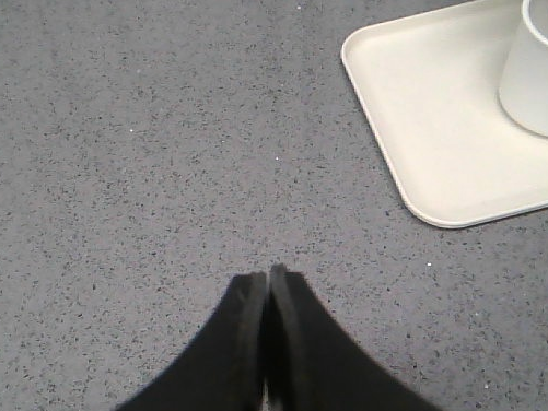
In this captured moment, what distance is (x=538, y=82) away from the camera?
38.2 centimetres

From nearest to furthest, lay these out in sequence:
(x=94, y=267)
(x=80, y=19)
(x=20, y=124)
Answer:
(x=94, y=267), (x=20, y=124), (x=80, y=19)

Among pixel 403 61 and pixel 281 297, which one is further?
pixel 403 61

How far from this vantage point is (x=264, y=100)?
478 mm

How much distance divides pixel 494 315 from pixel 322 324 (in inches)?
11.60

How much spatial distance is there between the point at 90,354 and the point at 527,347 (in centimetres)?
28.4

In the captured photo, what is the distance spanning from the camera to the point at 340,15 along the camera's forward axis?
0.529 metres

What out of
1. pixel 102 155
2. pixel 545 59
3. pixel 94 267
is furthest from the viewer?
pixel 102 155

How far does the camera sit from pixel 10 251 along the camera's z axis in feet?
1.374

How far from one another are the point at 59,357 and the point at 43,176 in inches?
6.41

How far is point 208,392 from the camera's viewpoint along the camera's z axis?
0.240 feet

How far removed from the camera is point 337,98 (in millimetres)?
470

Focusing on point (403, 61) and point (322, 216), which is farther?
point (403, 61)

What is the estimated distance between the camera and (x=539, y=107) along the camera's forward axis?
39.8 centimetres

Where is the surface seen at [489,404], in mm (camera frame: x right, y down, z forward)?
(127, 118, 327)

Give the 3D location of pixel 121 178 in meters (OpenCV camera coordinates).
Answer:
(-0.127, -0.022, 0.446)

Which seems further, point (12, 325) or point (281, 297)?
point (12, 325)

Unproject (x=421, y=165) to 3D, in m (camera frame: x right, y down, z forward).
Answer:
(0.116, -0.031, 0.421)

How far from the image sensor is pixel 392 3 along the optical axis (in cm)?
53.0

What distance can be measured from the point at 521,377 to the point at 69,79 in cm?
45.5

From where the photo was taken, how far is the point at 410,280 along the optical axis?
0.373 m

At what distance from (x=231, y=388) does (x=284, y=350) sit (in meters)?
0.022

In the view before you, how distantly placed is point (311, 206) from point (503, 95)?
0.179 meters
